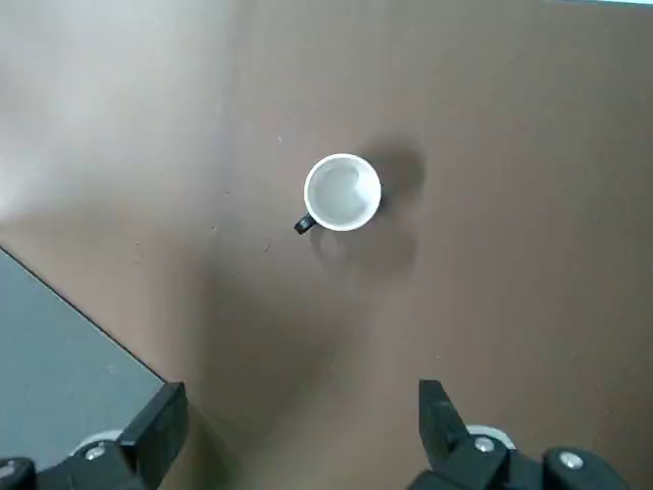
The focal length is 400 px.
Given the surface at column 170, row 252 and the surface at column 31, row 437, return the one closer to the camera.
The surface at column 31, row 437.
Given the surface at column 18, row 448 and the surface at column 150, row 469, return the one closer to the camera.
The surface at column 150, row 469.
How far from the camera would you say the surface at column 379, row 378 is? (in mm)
Approximately 605 mm.
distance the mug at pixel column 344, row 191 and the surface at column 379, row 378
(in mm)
Approximately 289 mm.
